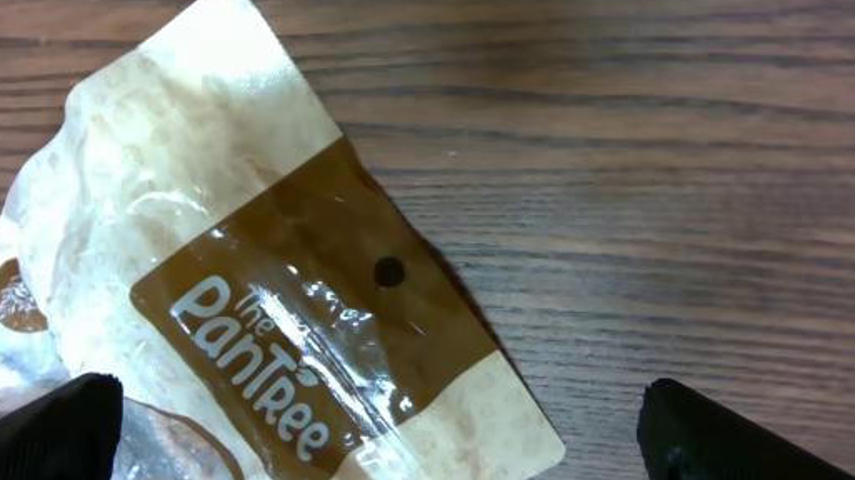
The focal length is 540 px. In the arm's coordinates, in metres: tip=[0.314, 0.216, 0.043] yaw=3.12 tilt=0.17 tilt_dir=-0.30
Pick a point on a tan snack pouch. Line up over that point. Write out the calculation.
Tan snack pouch: at (200, 264)
Where the gripper would land: (412, 277)
Offset right in the image ≈ -0.051 m
Offset up in the image ≈ 0.004 m
Image right, in the arm's axes = (cos(yaw), sin(yaw)) = (cos(3.12), sin(3.12)) = (-1.000, 0.022)
Image up, in the arm's axes = (-sin(yaw), cos(yaw)) = (-0.022, -1.000)
Move = offset right * image right + offset up * image up = -0.051 * (-1.000, 0.022) + 0.004 * (-0.022, -1.000) = (0.051, -0.005) m
Target = tip + move = (0.314, 0.216) + (0.051, -0.005) = (0.365, 0.211) m
Distance to move = sqrt(0.051^2 + (-0.005)^2) = 0.051 m
Lined up before moving (within 0.02 m)? 0.051 >= 0.02, so no
